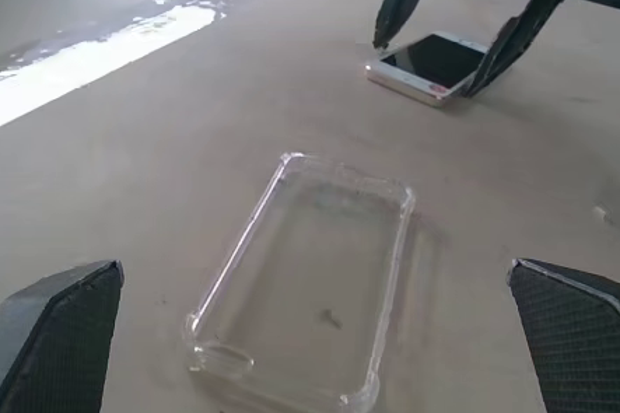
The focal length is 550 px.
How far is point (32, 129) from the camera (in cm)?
23.0
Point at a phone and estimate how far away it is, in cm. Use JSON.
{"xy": [434, 62], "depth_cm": 34.1}
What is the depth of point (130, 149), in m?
0.229
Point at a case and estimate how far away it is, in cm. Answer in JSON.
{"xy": [308, 289], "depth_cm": 18.6}
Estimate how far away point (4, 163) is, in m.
0.211
